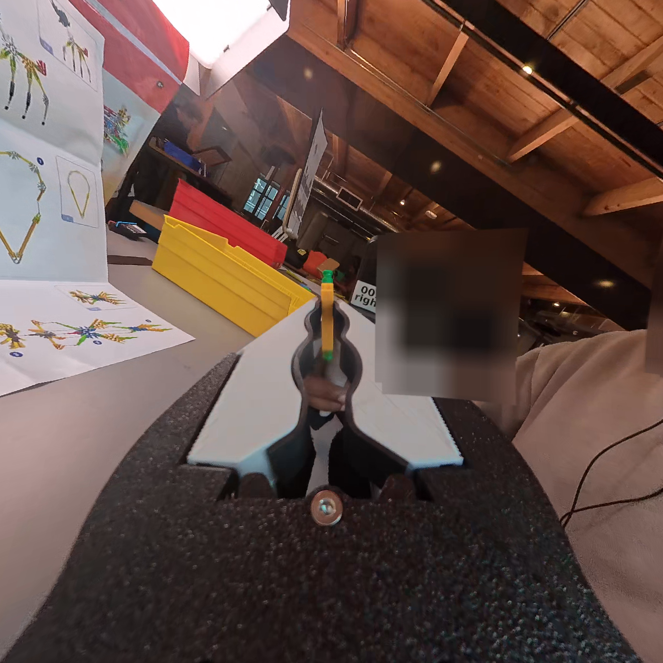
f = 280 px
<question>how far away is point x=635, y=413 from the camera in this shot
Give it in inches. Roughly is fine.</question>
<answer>about 10 inches</answer>
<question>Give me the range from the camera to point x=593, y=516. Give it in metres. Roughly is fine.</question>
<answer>about 0.22 metres</answer>
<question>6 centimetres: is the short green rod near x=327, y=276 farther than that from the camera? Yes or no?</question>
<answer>yes</answer>
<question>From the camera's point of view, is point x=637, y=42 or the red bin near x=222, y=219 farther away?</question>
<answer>point x=637, y=42</answer>
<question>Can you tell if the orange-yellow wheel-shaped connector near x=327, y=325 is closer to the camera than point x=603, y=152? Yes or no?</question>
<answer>yes</answer>
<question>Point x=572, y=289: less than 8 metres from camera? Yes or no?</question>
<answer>yes</answer>
